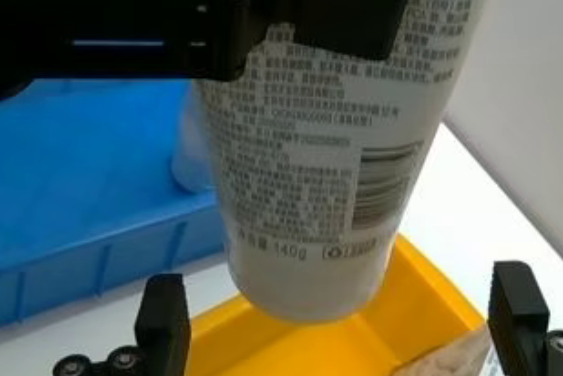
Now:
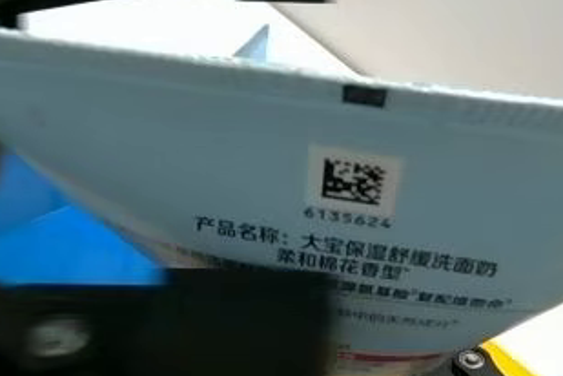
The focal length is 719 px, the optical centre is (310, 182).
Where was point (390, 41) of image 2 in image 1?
hidden
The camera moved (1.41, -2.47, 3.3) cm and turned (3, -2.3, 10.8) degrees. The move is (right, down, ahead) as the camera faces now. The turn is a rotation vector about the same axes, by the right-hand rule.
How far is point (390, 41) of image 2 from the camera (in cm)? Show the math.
Same point in image 1: hidden, so can't triangulate
Depth ≈ 62.8 cm
